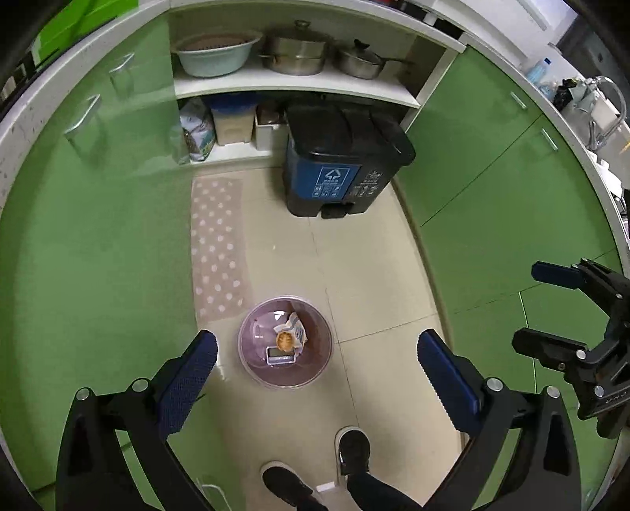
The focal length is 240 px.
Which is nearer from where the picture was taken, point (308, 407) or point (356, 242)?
point (308, 407)

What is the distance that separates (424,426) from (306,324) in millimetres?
676

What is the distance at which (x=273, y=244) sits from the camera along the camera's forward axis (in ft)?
2.876

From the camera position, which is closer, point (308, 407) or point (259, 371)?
point (259, 371)

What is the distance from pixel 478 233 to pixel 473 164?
23.2cm

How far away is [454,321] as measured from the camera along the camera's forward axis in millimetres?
838

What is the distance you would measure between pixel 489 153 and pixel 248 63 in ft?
2.897

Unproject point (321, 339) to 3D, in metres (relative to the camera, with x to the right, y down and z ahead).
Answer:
(0.009, 0.179, 0.581)

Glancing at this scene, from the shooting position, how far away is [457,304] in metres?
0.822

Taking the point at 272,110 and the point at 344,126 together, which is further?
the point at 272,110

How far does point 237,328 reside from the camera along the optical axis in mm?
745

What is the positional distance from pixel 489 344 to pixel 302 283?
0.714 meters

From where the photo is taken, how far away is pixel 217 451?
481mm

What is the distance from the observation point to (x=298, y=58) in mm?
587

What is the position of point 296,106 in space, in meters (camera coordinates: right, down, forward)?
(-0.068, -0.518, 0.661)

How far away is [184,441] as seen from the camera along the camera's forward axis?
1.029 ft

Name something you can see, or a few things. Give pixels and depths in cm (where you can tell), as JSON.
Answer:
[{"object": "small pink waste basket", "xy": [252, 354]}, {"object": "small flat box", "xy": [278, 355], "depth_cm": 65.1}, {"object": "dotted mat", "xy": [217, 244], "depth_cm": 82.7}]

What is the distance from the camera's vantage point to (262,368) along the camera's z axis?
0.591m
